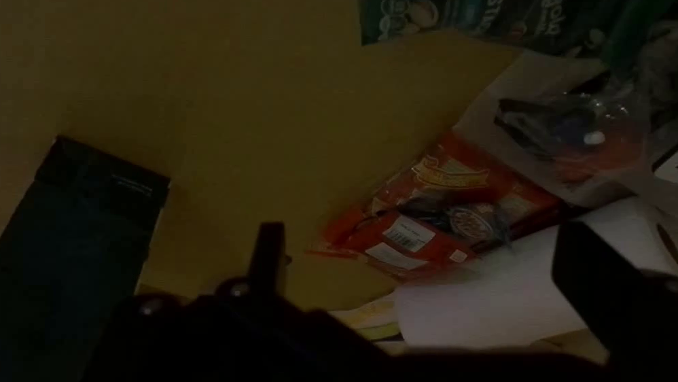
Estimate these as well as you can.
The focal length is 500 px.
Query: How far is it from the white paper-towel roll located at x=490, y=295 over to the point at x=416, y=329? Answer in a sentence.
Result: The distance from the white paper-towel roll located at x=490, y=295 to the point at x=416, y=329 is 10 centimeters.
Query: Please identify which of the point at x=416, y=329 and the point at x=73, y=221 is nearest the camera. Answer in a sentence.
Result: The nearer to the camera, of the point at x=416, y=329 and the point at x=73, y=221, is the point at x=73, y=221.
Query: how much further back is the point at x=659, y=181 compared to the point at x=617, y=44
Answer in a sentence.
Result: The point at x=659, y=181 is more remote from the camera than the point at x=617, y=44 by 11 centimeters.
